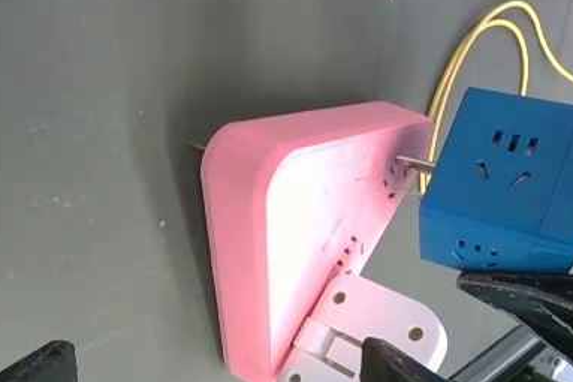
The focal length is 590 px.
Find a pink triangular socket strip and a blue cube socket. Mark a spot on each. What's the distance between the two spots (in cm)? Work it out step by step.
Pink triangular socket strip: at (305, 188), depth ≈ 21.3 cm
Blue cube socket: at (522, 182), depth ≈ 21.6 cm
Difference in the image plane ≈ 8.1 cm
Depth difference = 21.6 - 21.3 = 0.3 cm
Total distance = sqrt(difference in the image plane^2 + depth difference^2) = sqrt(8.1^2 + 0.3^2) = 8.1 cm
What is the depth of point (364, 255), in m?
0.28
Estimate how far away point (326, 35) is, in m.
0.25
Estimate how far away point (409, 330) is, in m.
0.23
